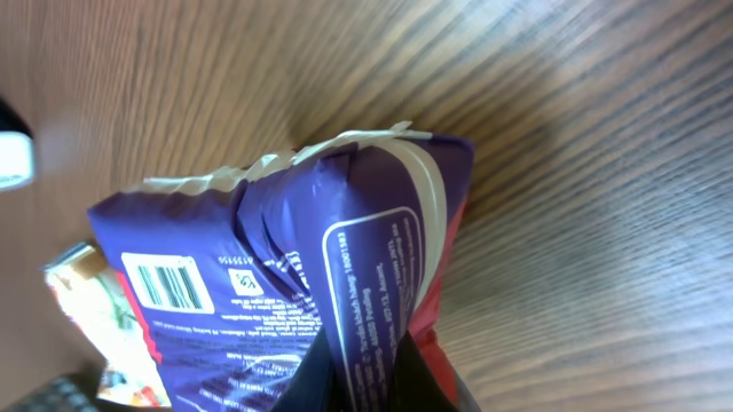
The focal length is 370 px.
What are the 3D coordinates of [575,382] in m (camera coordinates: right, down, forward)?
(0.103, 0.087, 0.178)

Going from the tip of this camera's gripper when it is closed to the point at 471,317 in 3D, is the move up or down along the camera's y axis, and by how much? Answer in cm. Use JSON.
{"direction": "down", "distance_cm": 2.4}

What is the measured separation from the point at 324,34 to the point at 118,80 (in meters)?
0.18

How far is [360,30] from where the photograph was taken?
0.15m

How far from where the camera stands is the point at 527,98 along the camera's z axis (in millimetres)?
135

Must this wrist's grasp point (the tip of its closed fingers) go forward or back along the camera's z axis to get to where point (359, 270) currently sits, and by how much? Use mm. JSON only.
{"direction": "back", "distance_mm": 31}

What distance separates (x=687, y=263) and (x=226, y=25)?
0.740ft

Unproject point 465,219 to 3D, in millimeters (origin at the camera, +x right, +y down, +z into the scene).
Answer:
(47, 7, 170)

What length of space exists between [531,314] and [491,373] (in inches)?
2.04

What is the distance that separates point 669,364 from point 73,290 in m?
0.48

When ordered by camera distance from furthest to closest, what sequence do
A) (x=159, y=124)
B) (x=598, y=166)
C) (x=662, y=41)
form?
(x=159, y=124)
(x=598, y=166)
(x=662, y=41)

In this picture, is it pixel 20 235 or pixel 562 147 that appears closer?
pixel 562 147

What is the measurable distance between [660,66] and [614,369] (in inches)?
5.08

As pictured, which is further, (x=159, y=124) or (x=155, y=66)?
(x=159, y=124)

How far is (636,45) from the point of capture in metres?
0.11

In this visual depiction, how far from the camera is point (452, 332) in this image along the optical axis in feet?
0.67

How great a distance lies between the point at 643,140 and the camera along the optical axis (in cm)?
12.3

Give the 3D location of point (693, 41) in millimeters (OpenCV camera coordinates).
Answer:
(95, -47, 106)

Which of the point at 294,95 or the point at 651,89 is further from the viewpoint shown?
the point at 294,95

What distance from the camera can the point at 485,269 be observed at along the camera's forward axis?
17.6cm

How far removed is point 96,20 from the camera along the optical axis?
240 mm

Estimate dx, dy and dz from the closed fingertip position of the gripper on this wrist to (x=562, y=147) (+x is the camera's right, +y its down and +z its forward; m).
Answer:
(0.074, -0.056, 0.041)

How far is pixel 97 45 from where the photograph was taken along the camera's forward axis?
0.825 feet

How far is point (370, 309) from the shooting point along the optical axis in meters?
0.07

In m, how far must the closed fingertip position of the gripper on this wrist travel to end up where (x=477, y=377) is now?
0.15

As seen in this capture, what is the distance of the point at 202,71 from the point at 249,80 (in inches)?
1.42

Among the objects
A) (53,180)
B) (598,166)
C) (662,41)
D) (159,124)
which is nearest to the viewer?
(662,41)
